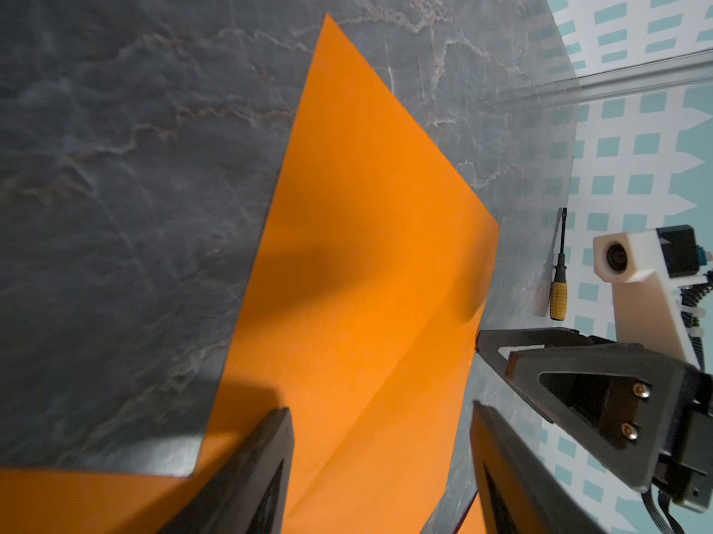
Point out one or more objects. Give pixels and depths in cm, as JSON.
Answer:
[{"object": "yellow-handled screwdriver", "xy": [558, 287], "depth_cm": 43.7}, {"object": "sheet", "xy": [358, 232], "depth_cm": 11.5}]

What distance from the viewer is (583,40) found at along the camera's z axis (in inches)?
14.86

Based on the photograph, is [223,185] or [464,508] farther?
[464,508]

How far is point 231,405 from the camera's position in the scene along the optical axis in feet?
0.28

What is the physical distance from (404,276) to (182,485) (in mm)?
103

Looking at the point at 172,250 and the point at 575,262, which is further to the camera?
the point at 575,262

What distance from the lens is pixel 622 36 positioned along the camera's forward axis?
1.193 feet

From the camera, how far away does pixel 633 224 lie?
1.557 feet

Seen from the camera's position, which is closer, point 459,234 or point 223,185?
point 223,185

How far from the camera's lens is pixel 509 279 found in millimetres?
274

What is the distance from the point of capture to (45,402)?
0.198 ft

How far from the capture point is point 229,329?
8.4cm

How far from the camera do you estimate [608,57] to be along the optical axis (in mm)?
412

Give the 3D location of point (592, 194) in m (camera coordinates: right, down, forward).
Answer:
(0.425, -0.122, 0.509)

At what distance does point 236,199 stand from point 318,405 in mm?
73

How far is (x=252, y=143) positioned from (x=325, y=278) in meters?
0.05

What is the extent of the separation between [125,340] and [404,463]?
0.15 m

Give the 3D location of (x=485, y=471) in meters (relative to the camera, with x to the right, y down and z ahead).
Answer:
(0.037, 0.055, 0.084)
